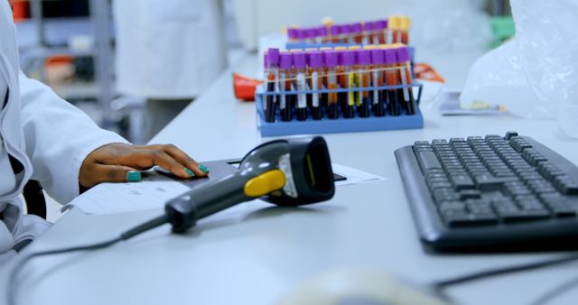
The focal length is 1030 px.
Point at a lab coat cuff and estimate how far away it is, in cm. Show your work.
Location: (85, 154)
Endpoints: (66, 200), (111, 132)
Span in pixels = √((111 - 66)² + (200 - 132)²) = 82 px
True span ≈ 9.5 cm
Distance = focal length × true span / span in pixels = 1030 × 9.5 / 82 = 119.3 cm
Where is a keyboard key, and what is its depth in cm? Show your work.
Location: (469, 219)
Endpoints: (443, 219), (497, 219)
Span in pixels = 497 - 443 = 54 px
True span ≈ 4.4 cm
Distance = focal length × true span / span in pixels = 1030 × 4.4 / 54 = 83.9 cm
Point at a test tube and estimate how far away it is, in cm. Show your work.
Location: (271, 82)
Endpoints: (269, 121), (273, 49)
Span in pixels = √((273 - 269)² + (121 - 49)²) = 72 px
True span ≈ 9.3 cm
Distance = focal length × true span / span in pixels = 1030 × 9.3 / 72 = 133.0 cm
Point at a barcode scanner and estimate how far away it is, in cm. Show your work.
Location: (261, 181)
Endpoints: (167, 214), (330, 160)
Span in pixels = √((330 - 167)² + (214 - 160)²) = 172 px
True span ≈ 16.0 cm
Distance = focal length × true span / span in pixels = 1030 × 16.0 / 172 = 95.8 cm
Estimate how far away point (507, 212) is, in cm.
85.2
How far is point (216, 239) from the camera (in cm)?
91.3
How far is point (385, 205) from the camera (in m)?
0.99
